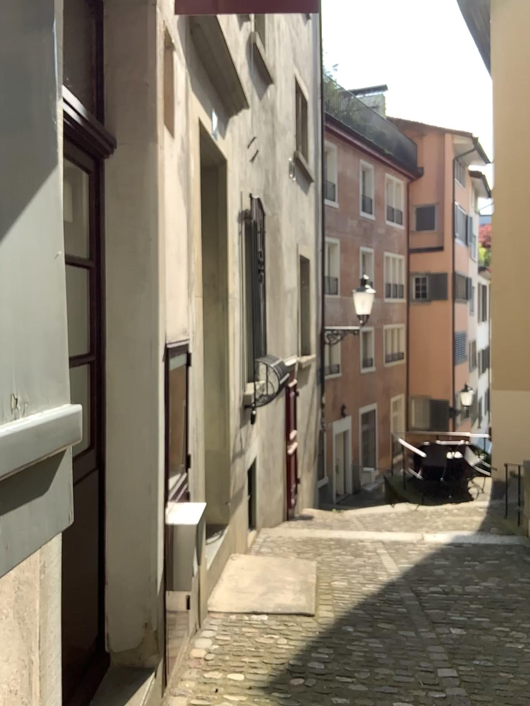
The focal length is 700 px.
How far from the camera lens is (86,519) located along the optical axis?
280 cm

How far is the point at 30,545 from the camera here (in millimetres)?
1196

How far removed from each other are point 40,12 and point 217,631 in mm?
3383

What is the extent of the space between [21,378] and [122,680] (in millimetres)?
2057

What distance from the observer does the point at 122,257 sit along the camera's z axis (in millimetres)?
2811

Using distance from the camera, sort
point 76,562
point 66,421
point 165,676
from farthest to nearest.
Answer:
point 165,676 > point 76,562 > point 66,421

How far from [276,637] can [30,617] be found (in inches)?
100

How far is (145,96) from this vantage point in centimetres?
284

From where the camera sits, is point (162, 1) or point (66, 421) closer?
point (66, 421)

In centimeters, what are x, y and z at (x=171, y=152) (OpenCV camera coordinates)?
(-42, -91, 317)

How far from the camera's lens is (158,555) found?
2.97 metres

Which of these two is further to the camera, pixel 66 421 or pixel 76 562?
pixel 76 562

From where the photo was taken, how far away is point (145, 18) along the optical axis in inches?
110

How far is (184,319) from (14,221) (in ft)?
7.09

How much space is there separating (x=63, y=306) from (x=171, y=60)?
220cm

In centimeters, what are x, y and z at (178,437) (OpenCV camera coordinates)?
(-44, 43, 359)

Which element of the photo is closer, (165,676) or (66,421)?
(66,421)

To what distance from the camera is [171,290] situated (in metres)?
3.13

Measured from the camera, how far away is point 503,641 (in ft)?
12.6

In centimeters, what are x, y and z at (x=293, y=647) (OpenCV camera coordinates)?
(14, 152, 364)

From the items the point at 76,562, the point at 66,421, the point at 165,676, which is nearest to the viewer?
the point at 66,421

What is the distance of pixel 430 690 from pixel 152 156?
267 cm

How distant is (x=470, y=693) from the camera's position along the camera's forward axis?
3199 millimetres
